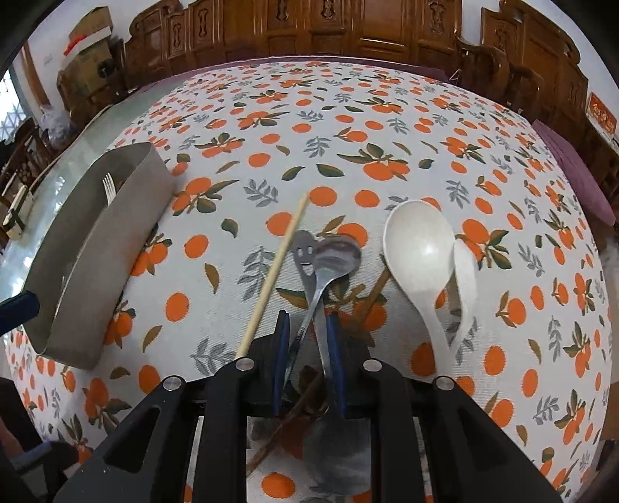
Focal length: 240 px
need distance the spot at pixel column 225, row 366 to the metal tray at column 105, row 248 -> ~142 mm
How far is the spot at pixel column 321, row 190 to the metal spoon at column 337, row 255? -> ~64 mm
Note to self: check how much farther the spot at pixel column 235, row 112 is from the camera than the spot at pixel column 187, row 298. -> ~127 mm
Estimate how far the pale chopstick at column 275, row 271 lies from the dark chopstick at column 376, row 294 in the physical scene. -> ~66 mm
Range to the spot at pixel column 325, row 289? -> ~143 mm
